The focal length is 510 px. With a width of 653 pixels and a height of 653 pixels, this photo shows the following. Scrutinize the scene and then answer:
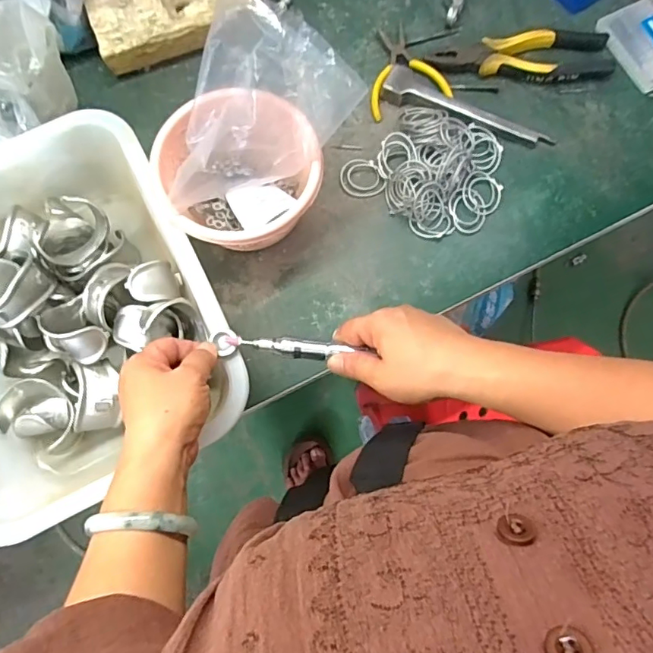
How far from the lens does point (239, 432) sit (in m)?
1.226

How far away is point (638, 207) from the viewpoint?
52.1 cm

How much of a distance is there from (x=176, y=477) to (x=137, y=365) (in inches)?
3.33

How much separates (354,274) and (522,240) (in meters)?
0.174

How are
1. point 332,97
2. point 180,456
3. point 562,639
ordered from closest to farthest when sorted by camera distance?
point 562,639, point 180,456, point 332,97

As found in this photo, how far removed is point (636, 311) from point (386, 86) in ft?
3.586

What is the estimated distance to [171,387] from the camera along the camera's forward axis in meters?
0.349

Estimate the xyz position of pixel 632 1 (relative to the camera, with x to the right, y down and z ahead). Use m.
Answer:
(0.338, -0.359, 0.568)

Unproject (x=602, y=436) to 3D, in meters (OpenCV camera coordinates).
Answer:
(0.114, 0.046, 0.213)

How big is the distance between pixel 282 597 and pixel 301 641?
0.018 m

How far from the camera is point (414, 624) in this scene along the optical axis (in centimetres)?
15.8

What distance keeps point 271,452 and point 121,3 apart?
3.110 ft

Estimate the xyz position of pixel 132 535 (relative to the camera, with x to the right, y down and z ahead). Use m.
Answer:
(-0.116, 0.125, 0.308)

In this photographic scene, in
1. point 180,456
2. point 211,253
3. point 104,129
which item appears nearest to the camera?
point 180,456

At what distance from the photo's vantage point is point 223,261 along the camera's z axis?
52.4cm

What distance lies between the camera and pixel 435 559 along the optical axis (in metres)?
0.175

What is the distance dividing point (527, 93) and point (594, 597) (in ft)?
1.783

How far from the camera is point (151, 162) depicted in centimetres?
45.9

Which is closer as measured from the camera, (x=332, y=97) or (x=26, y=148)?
(x=332, y=97)

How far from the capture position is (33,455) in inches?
18.69

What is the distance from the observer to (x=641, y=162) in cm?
53.5

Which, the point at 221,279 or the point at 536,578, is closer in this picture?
the point at 536,578

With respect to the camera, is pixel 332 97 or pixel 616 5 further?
pixel 616 5
